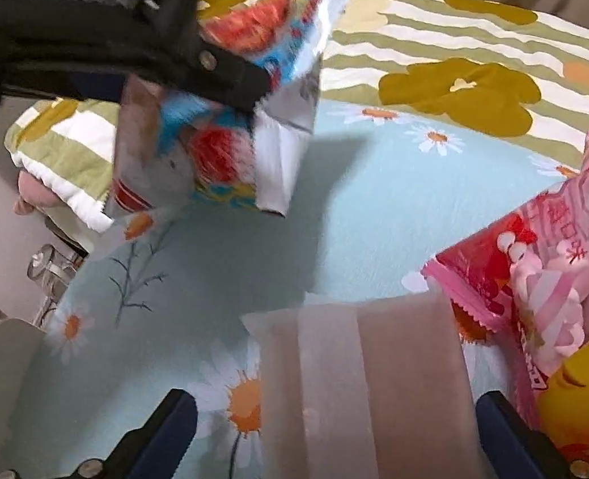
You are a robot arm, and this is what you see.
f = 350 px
i need the depth for the daisy-print cloth seen at column 378, row 206
[cm] Answer: About 16.7 centimetres
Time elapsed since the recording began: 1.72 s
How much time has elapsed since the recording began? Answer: 1.72 seconds
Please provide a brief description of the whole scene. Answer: Several wrapped packages are seen close up above a light blue cloth printed with flowers, with a green and white striped pattern farther back. Dark gripper fingers are visible at the lower edges, and a blurred dark object extends across the upper left in front of a colourful package.
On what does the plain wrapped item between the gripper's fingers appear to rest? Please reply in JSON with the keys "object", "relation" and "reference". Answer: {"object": "plain wrapped item", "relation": "on", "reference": "light blue floral cloth"}
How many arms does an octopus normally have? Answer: Eight arms
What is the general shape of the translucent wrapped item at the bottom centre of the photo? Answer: The item is roughly rectangular.
please estimate depth for the point at column 288, row 102
[cm] Answer: About 12.6 centimetres
Camera distance of the point at column 436, row 35? [cm] Answer: About 64.6 centimetres
The daisy-print cloth seen at column 378, row 206 is how far from the point at column 288, row 102? [cm] Answer: About 7.0 centimetres
